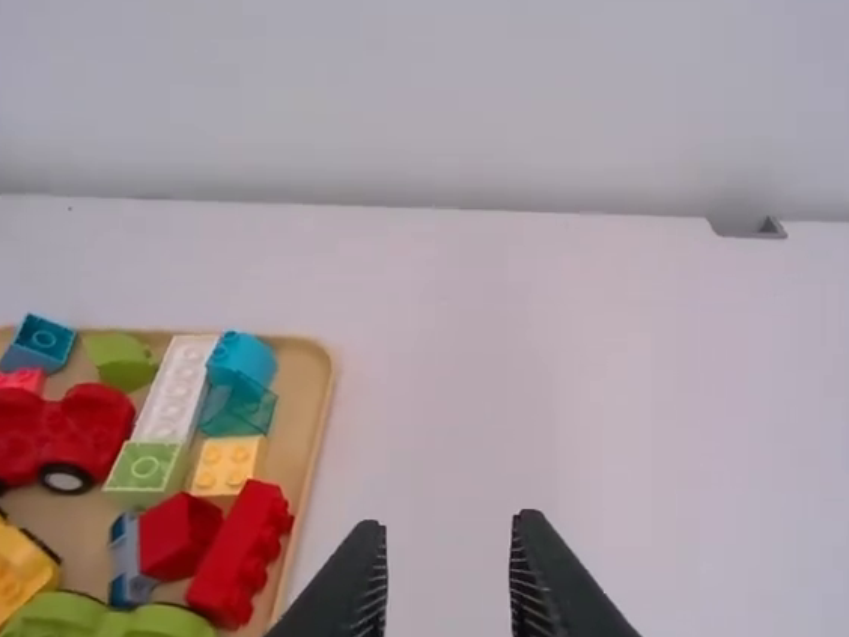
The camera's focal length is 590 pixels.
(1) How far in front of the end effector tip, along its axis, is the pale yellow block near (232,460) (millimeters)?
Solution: 196 mm
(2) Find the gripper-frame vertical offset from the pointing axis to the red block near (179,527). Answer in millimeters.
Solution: down 141 mm
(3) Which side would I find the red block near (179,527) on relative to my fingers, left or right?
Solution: left
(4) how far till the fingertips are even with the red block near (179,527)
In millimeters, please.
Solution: 148 mm
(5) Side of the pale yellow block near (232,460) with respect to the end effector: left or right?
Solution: left
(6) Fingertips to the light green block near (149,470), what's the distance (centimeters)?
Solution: 28.1 cm
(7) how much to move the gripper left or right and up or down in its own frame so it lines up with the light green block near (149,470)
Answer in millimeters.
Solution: left 164 mm, down 135 mm
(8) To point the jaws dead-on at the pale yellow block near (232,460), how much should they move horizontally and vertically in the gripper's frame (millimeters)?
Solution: left 122 mm, down 137 mm
